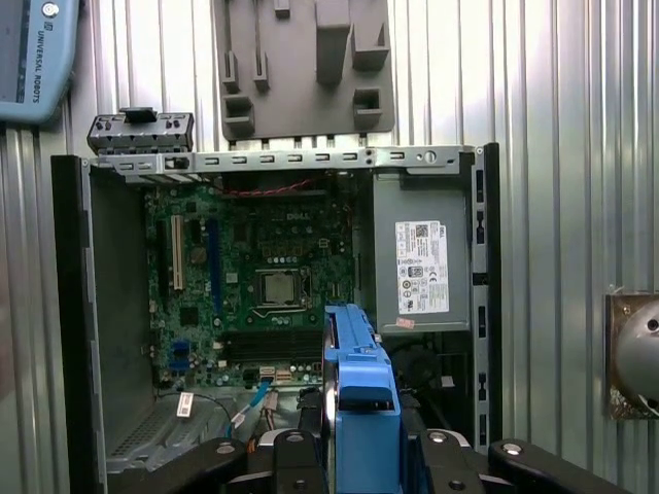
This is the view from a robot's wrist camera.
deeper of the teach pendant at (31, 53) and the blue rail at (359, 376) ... the teach pendant
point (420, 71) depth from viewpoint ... 50 cm
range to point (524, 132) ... 50 cm
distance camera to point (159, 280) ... 48 cm
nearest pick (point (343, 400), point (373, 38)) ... point (343, 400)
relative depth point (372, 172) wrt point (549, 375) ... -17 cm
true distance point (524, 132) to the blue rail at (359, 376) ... 47 cm
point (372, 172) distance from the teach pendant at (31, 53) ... 42 cm
